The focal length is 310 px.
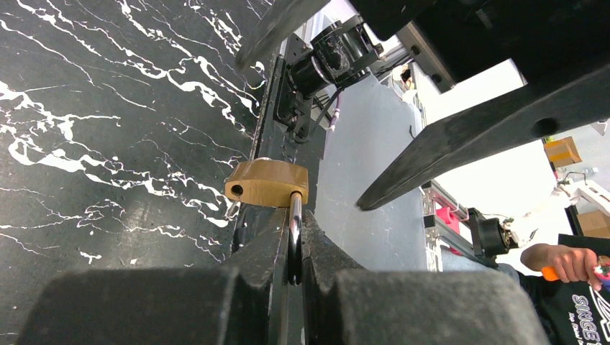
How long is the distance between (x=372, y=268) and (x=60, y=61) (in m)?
0.514

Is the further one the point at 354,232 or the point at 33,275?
the point at 354,232

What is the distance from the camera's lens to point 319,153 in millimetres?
530

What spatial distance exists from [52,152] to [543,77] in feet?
1.100

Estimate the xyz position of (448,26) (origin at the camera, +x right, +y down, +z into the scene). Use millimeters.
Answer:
(77, -76, 158)

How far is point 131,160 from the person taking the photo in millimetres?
304

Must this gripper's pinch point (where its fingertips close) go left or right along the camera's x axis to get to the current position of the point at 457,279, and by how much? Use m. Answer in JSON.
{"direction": "right", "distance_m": 0.019}

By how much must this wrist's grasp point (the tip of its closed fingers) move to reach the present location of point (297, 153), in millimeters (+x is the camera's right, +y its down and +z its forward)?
(-1, -52, 337)

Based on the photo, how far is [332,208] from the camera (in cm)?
51.3

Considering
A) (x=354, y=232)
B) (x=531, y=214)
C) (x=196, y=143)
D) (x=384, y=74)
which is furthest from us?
(x=531, y=214)

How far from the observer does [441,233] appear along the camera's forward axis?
774 mm

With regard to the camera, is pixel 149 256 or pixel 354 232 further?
pixel 354 232

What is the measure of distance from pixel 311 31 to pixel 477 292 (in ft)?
2.077

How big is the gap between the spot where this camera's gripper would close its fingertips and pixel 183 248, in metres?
0.211

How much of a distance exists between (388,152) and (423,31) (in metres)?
0.577

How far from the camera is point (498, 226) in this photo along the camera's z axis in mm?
909

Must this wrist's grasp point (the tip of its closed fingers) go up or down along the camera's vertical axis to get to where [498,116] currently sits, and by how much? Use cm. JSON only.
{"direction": "up", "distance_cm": 4.2}

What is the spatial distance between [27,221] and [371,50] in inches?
16.29

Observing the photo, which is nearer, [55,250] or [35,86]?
[55,250]

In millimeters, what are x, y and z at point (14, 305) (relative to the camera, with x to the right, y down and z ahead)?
(-202, 92, 218)

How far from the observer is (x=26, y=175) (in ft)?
0.795

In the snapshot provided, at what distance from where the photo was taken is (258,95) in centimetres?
46.2

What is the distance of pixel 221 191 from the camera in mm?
368

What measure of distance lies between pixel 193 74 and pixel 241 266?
36.3cm

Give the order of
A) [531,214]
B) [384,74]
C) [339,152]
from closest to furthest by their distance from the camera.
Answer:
[339,152], [384,74], [531,214]

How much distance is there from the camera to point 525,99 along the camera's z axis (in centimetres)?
12.2

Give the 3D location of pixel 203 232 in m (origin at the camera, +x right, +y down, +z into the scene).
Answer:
(-0.104, 0.062, 0.337)
